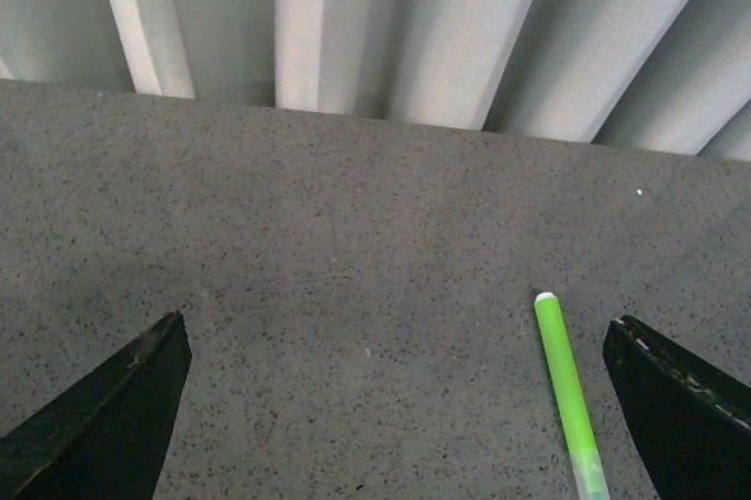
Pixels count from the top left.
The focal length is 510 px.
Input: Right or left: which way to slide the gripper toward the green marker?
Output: Right
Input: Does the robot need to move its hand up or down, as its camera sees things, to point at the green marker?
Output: Down
